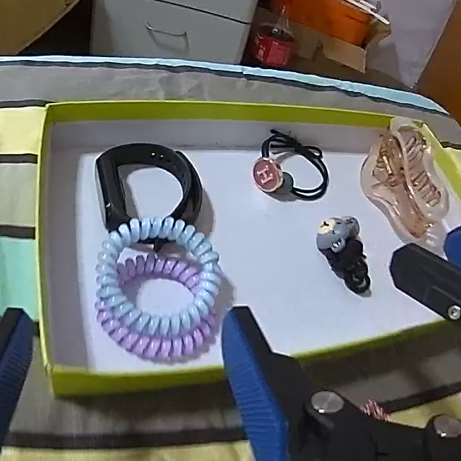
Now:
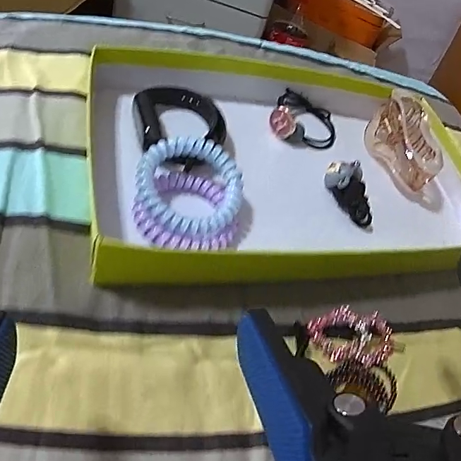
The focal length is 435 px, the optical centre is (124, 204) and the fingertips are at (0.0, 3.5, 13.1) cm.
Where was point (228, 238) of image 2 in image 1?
[204, 333]
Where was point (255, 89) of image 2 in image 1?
[235, 133]
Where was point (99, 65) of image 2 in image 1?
[54, 125]
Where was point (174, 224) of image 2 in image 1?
[141, 325]
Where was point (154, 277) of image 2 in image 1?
[120, 388]
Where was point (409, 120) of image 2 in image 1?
[409, 153]
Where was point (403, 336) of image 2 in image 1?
[401, 413]
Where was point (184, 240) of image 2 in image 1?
[153, 341]
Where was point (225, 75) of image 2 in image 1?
[200, 122]
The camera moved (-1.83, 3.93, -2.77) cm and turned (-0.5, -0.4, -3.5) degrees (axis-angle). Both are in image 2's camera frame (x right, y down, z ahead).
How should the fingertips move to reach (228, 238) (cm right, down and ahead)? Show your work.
Match in image 1: (204, 333)
Lens distortion: small
Corrected for the turn = (204, 333) rotated by (0.5, 0.4, 3.5) degrees = (199, 334)
Shift in y = 334 − 238 = 96 px
Pixels from centre = 334 − 204 = 130 px
Depth = (focal length × move down − pixels from centre × move ahead) / shift = (435 × 3.93 − 130 × (-2.77)) / 96 = (1709.55 − (-360.1)) / 96 = 2069.65 / 96 = 21.6 cm
Right of the camera = (x − centre x) × depth / focal length = (228 − 124) × 21.6 / 435 = 5.2 cm
Down from the camera = (y − centre y) × depth / focal length = (238 − 204) × 21.6 / 435 = 1.7 cm
From the fingertips = (right, down, depth) − fingertips = (5.2, 1.7, 21.6) − (0.0, 3.5, 13.1) = (5.2, -1.8, 8.5) cm
Between the fingers? no
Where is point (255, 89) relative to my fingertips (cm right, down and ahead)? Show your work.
Match in image 1: (235, 133)
Lens distortion: too large to triangulate
Depth by eye ≈ 28.9 cm
Right of the camera ≈ 9.2 cm
Down from the camera ≈ -8.1 cm
From the fingertips = (right, down, depth) − fingertips = (9.2, -8.1, 28.9) − (0.0, 3.5, 13.1) = (9.2, -11.6, 15.8) cm
Between the fingers? no
